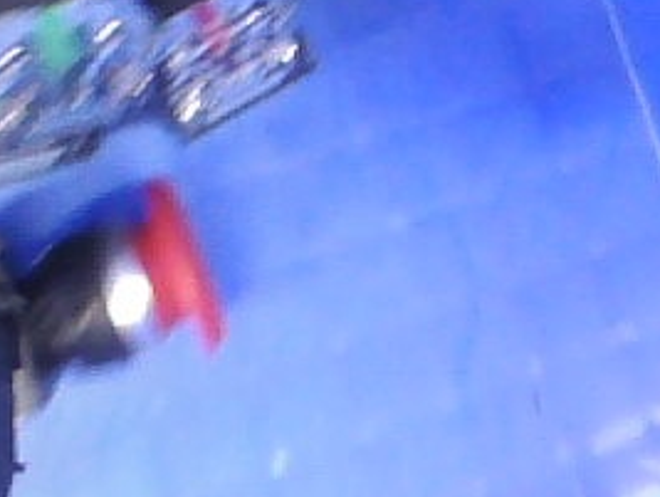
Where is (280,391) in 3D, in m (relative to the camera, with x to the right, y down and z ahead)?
(-0.011, 0.031, 0.279)

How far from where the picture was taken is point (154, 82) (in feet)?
0.818

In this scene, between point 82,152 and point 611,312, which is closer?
point 82,152

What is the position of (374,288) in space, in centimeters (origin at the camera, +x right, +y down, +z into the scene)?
(1.0, 0.9, 28.3)

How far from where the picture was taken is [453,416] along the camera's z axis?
28.5 centimetres

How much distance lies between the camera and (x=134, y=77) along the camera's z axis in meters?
0.223

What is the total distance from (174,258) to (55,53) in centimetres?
4.8

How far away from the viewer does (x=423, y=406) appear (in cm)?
28.4

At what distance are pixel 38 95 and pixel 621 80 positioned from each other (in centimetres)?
14.5

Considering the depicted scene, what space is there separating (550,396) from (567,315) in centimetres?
1.9

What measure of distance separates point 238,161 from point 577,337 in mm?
89

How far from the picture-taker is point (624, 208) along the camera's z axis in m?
0.292

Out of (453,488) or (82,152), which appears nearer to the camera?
(82,152)

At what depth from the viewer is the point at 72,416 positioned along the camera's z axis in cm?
27.0

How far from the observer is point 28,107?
0.218 m

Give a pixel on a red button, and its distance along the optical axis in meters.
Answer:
(164,265), 0.244 meters

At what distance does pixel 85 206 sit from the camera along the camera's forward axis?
271 mm
